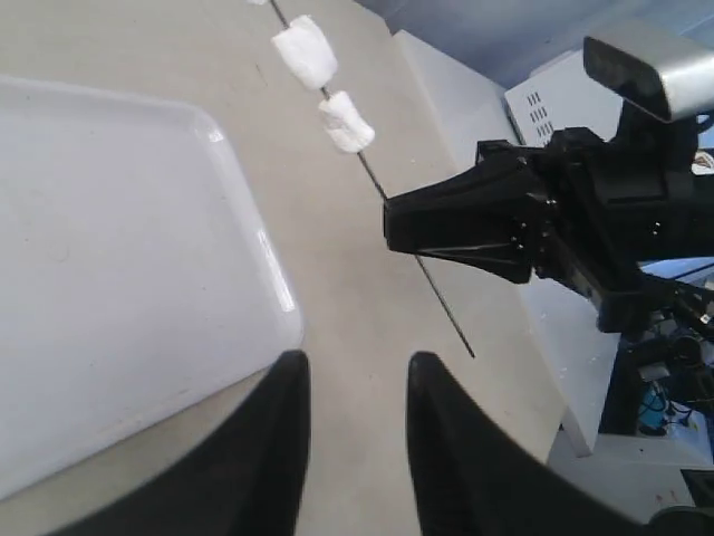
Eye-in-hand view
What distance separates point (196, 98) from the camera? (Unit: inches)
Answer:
Approx. 17.0 in
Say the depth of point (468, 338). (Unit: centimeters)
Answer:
Approx. 65.4 cm
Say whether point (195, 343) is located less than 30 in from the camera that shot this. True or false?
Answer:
True
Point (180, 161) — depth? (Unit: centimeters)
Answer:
Approx. 38.2 cm
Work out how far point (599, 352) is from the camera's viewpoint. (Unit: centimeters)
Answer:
Approx. 117.1 cm
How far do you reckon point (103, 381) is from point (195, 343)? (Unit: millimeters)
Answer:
Approx. 63 mm
